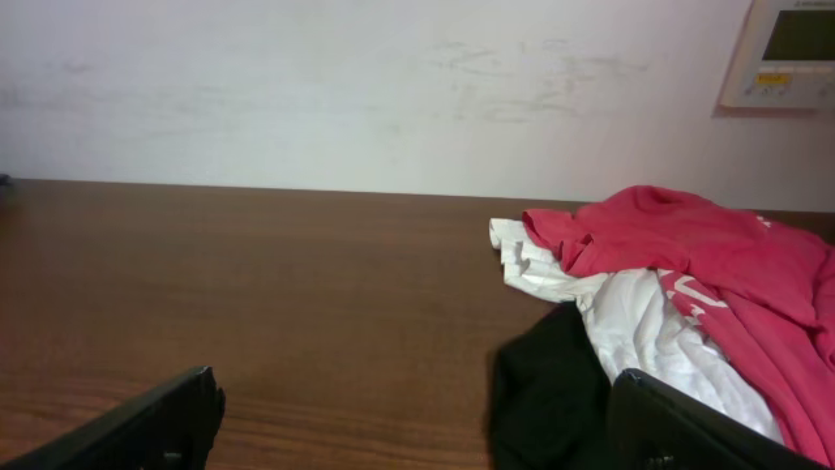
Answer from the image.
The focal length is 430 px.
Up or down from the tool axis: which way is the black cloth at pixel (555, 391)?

down

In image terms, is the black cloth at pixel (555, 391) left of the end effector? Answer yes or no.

No

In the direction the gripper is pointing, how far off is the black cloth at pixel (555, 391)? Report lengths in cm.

14.1

